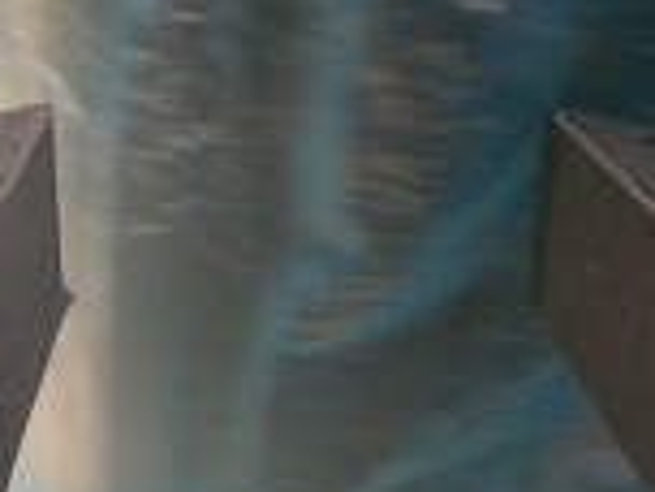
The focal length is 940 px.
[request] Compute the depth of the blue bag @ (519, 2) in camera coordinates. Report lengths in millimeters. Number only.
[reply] 111
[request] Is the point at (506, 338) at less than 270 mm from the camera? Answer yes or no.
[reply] yes
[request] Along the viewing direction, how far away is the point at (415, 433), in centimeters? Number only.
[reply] 14.4
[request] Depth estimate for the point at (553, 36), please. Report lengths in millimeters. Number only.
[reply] 113
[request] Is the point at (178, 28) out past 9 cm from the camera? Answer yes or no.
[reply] yes
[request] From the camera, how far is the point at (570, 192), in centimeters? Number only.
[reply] 10.0
